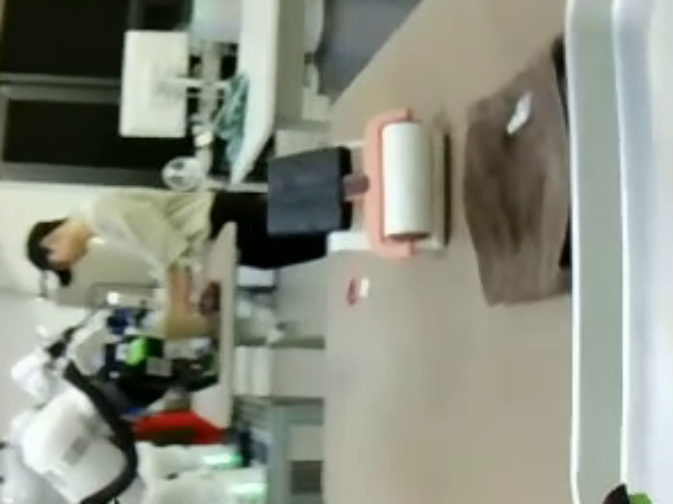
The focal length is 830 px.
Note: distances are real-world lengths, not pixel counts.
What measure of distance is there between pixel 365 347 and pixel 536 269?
474 mm

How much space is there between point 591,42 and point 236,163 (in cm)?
186.2

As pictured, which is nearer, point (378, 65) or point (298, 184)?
point (298, 184)

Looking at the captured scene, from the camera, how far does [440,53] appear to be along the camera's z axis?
797 millimetres

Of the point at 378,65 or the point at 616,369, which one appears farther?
the point at 378,65

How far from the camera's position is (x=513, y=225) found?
1.936 feet

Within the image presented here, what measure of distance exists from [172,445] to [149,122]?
2660 mm

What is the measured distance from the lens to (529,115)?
1.875 ft

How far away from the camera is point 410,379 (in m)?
0.840

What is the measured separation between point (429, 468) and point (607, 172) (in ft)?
1.290

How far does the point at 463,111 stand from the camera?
0.739 m

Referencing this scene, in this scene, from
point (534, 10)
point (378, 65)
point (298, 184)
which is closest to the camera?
point (534, 10)

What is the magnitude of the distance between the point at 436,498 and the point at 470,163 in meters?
0.309

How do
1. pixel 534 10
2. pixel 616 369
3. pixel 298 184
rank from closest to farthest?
1. pixel 616 369
2. pixel 534 10
3. pixel 298 184

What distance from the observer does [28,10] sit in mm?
5866

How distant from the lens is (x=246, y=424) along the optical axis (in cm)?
277.2

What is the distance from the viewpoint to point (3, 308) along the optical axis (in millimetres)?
5565

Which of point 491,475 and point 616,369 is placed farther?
point 491,475

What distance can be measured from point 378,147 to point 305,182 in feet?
0.274

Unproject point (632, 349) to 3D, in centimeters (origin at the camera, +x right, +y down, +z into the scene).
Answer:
(16.9, 5.5, 45.5)

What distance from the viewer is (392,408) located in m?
0.890

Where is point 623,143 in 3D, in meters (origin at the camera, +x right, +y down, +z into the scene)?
(0.170, -0.065, 0.475)

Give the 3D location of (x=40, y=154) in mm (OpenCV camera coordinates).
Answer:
(-2138, -707, 5761)
